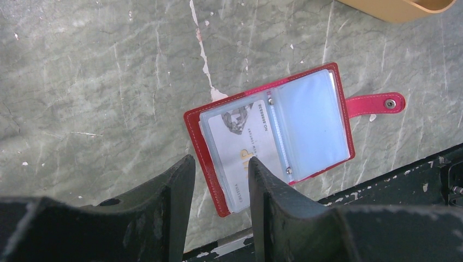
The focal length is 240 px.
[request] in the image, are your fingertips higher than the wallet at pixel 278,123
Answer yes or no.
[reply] No.
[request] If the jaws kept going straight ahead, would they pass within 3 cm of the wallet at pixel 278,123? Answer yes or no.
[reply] No.
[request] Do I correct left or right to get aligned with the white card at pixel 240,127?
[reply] Right.
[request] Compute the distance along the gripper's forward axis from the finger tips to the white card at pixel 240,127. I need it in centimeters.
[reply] 5.0 cm.
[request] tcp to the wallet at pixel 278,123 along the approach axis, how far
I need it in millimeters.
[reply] 63 mm.
